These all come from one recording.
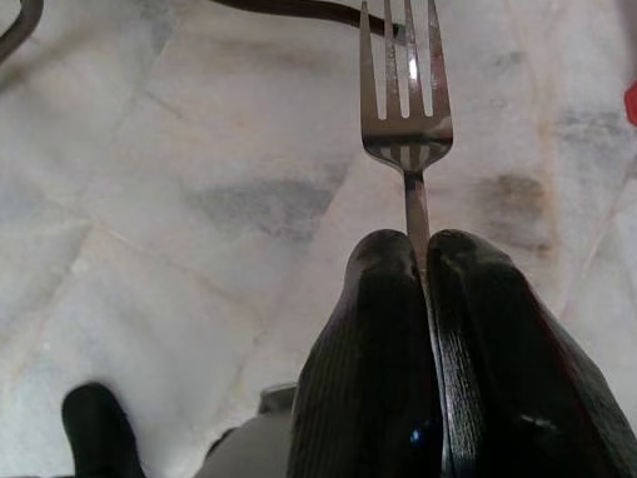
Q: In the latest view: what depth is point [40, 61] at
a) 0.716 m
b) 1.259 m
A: a)
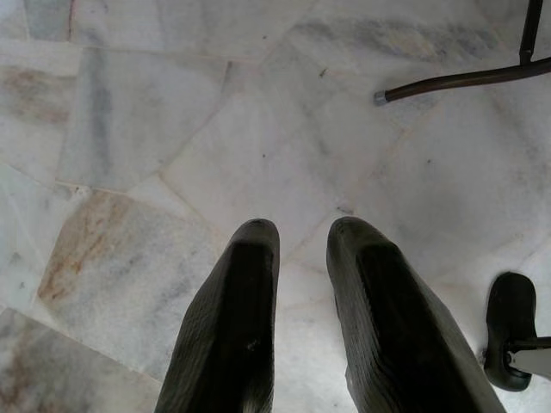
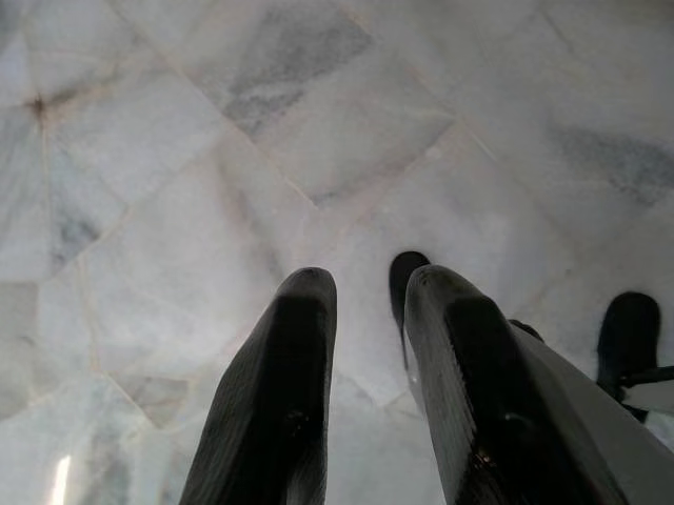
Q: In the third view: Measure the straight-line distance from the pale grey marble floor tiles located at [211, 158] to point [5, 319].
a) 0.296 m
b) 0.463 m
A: b)
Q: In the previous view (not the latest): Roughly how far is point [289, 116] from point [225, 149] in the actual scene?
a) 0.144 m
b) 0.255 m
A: a)
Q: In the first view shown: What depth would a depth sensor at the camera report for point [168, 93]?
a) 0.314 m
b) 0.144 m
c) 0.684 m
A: c)
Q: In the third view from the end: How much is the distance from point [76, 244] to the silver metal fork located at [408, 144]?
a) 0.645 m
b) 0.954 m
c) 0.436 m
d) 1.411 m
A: a)
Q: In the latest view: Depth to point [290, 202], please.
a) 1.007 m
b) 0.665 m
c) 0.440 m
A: b)
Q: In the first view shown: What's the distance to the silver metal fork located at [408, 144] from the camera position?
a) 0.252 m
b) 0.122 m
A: b)
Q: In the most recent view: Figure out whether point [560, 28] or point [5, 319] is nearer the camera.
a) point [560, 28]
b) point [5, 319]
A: a)
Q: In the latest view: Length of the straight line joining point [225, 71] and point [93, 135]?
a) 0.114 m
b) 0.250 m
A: b)
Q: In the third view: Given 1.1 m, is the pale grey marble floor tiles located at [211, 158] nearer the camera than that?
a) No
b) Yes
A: b)
